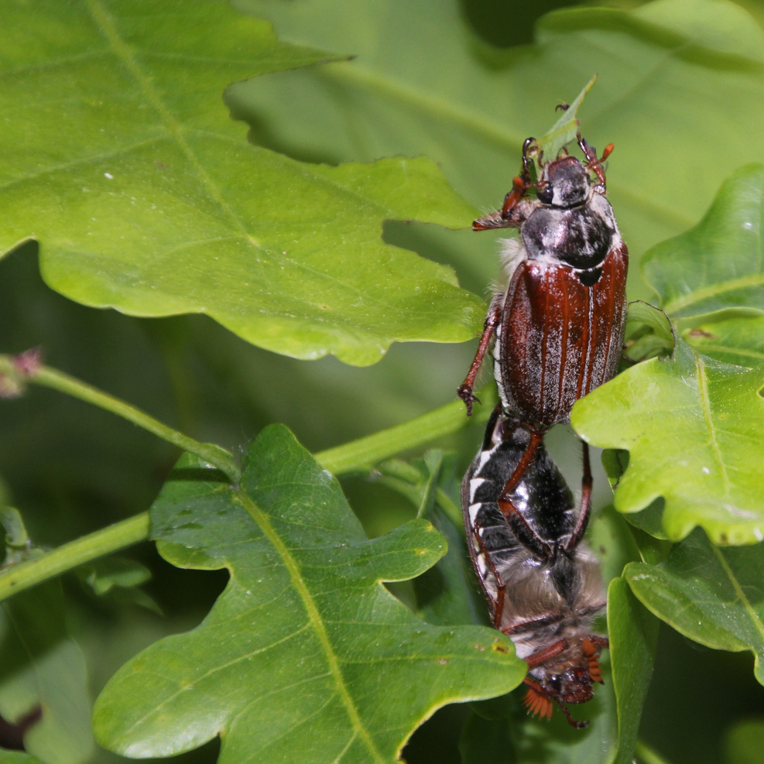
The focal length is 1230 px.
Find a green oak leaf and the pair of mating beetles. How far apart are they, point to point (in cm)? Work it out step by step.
Green oak leaf: pixel (710, 446), depth: about 9.8 cm
Pair of mating beetles: pixel (540, 395), depth: about 11.8 cm
Gap across the image: about 1.3 cm
Depth gap = 11.8 - 9.8 = 2.0 cm
Distance = sqrt(gap across the image^2 + depth gap^2) = sqrt(1.3^2 + 2.0^2) = 2.4 cm
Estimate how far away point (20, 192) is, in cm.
10.1
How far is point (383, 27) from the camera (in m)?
0.15
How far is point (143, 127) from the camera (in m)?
0.11
